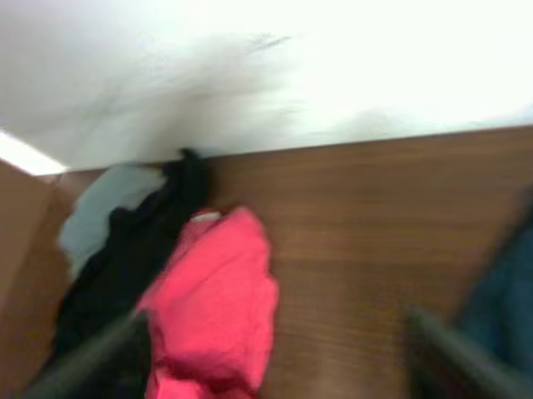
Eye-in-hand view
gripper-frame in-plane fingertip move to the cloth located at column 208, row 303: 7.7 centimeters to the left; 20.1 centimeters down
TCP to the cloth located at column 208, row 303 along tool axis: 22.9 centimeters
